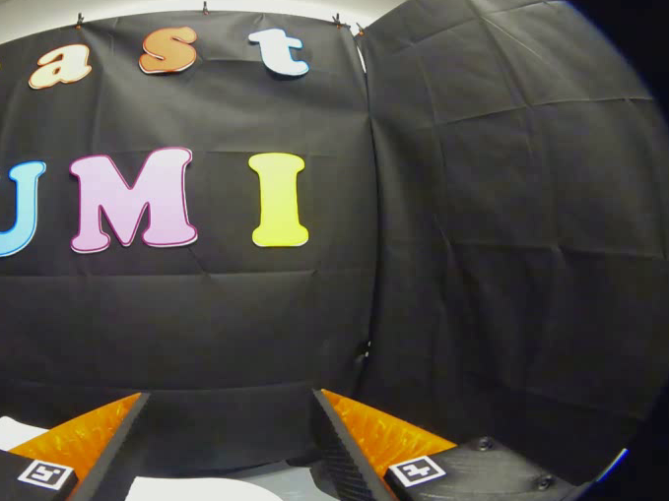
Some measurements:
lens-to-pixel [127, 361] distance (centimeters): 68.9
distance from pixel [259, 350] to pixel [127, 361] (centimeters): 37.5
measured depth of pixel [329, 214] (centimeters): 94.9
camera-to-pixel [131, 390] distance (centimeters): 68.8
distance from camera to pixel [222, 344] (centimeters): 79.9
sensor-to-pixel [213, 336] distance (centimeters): 79.0
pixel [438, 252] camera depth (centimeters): 86.7
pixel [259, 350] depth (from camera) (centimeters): 84.4
